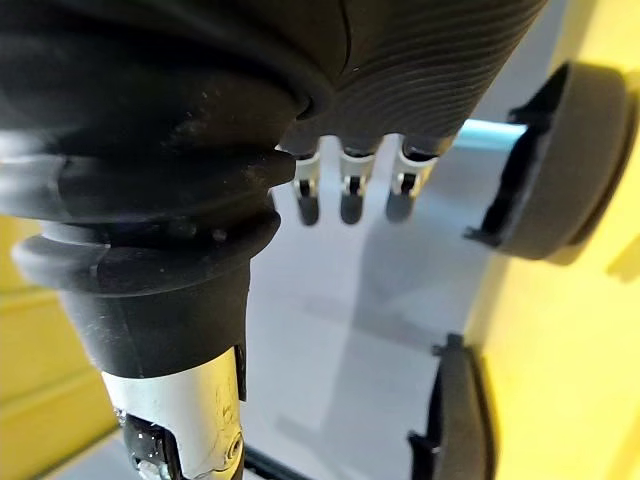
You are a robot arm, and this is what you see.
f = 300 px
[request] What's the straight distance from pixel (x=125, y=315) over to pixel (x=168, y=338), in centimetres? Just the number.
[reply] 1.1
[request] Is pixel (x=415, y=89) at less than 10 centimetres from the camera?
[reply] Yes.
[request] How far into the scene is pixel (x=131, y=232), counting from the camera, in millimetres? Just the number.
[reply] 56
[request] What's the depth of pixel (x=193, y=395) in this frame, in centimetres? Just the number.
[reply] 7.9
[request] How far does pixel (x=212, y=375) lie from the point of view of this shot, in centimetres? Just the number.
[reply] 7.9
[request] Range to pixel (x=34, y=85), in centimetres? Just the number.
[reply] 3.9
